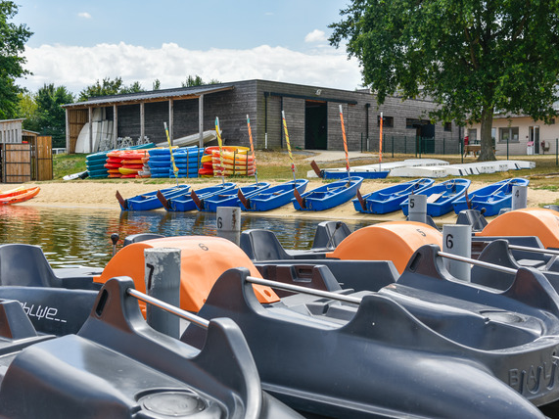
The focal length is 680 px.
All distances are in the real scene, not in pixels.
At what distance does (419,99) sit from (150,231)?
40322 mm

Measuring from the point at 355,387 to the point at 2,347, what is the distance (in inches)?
88.5

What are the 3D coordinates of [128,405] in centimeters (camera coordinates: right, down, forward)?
(-65, 85, 293)

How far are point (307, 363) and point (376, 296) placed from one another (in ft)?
1.89

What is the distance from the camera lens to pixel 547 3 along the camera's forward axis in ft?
92.2

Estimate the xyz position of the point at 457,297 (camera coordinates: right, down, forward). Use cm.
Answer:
(139, 68, 532)

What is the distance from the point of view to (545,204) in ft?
66.3

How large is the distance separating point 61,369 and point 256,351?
1266 millimetres

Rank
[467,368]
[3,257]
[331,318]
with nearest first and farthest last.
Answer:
[467,368] < [331,318] < [3,257]

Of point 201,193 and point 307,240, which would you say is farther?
point 201,193

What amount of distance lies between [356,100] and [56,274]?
136 ft

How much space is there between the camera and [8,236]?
15067 mm

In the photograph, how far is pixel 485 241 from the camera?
8.09 meters

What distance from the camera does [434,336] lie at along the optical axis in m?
3.65

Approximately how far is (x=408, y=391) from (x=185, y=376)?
1154 millimetres

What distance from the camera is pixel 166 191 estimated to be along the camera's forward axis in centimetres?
2441

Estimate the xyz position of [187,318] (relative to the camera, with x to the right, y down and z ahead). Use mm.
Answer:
(-445, 528, 3287)

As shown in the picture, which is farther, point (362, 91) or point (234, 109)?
point (362, 91)

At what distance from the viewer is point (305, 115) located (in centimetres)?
4964

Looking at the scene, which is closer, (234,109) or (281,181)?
(281,181)

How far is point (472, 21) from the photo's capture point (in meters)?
28.1

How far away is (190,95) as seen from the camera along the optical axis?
128ft

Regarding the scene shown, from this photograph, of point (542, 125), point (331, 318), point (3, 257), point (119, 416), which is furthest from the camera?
point (542, 125)
